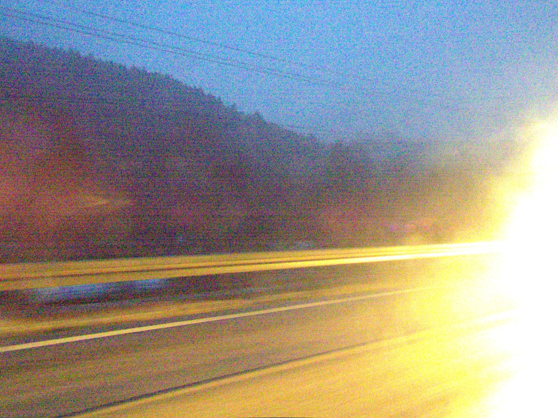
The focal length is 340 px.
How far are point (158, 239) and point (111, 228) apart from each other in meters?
2.53

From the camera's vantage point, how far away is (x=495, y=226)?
33583 millimetres

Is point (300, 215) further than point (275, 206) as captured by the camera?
No

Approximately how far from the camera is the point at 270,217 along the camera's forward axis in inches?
1474

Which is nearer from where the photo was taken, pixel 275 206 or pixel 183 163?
pixel 183 163

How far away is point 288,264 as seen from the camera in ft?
20.0

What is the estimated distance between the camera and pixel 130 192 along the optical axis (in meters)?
17.6

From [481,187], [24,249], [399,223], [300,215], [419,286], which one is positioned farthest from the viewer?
[481,187]

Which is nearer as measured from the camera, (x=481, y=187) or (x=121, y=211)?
(x=121, y=211)

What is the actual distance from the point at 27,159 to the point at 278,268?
1428cm

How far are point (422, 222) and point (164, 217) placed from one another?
20.1m

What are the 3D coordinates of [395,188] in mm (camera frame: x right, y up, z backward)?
(12294, 2062, -36309)

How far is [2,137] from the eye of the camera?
15.1 meters

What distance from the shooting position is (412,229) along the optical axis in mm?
28847

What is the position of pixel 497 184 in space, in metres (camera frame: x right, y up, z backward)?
(24.26, 2.59, -38.05)

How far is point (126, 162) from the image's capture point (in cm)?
1768

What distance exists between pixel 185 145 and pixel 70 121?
97.1ft

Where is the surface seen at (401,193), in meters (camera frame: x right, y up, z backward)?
(12.34, 1.51, -34.42)

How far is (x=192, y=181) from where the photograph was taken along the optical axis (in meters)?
20.0

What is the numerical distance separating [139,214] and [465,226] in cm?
3097

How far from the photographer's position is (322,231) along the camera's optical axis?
76.2ft

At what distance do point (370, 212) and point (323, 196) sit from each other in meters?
4.23

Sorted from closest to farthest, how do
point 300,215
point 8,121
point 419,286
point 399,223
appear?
point 419,286 → point 8,121 → point 300,215 → point 399,223
